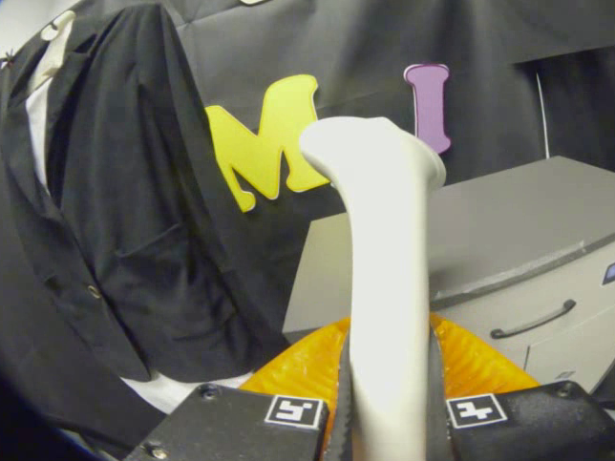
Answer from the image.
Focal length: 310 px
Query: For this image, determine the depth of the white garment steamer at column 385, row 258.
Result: 12.7 cm
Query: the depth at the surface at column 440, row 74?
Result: 64.6 cm
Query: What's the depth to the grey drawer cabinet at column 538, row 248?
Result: 25.4 cm
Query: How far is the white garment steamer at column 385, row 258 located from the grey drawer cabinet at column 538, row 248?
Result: 23.9 cm
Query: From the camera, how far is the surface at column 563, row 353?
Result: 30.8 cm
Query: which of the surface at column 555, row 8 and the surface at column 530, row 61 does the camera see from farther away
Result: the surface at column 530, row 61
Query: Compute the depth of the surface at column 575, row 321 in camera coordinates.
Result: 27.4 cm
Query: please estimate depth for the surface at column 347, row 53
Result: 63.2 cm
